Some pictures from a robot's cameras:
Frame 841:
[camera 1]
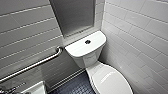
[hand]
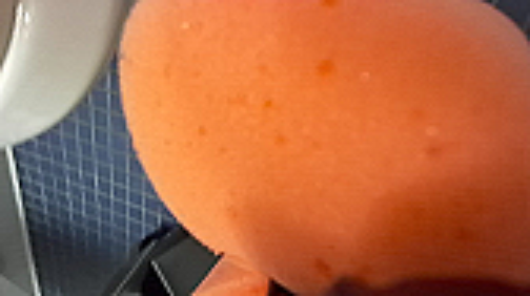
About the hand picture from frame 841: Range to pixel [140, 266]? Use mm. approximately 473 mm
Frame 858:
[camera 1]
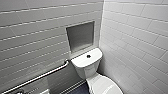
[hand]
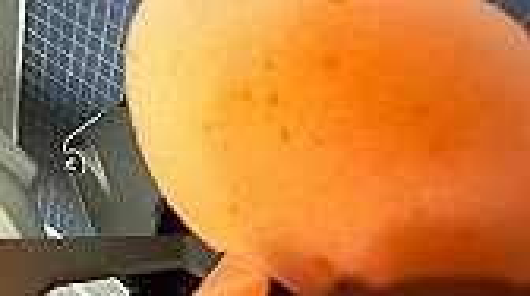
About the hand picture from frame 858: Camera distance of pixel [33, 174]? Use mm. approximately 741 mm
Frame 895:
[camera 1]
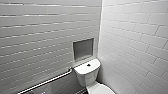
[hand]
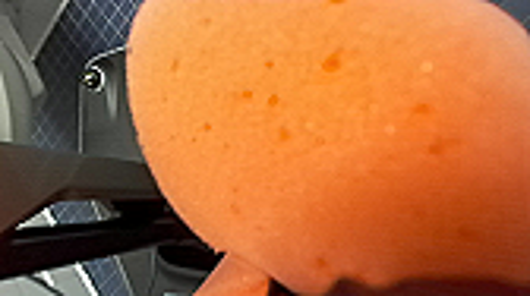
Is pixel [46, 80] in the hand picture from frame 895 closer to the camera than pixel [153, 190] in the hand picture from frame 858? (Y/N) N
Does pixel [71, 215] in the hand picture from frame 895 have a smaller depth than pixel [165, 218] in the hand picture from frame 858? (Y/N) N
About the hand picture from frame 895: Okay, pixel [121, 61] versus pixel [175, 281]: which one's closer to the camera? pixel [175, 281]
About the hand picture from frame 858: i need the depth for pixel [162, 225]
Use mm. approximately 507 mm
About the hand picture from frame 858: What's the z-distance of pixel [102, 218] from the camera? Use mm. approximately 561 mm
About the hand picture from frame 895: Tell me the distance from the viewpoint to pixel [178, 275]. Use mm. approximately 454 mm
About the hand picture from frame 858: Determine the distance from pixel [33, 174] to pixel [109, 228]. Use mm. approximately 363 mm
